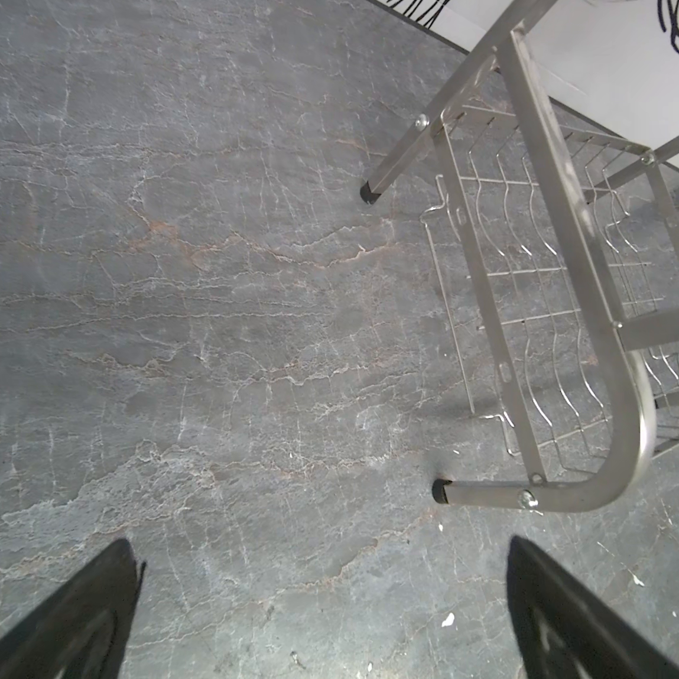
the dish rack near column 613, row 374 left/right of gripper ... right
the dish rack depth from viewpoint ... 17.3 cm
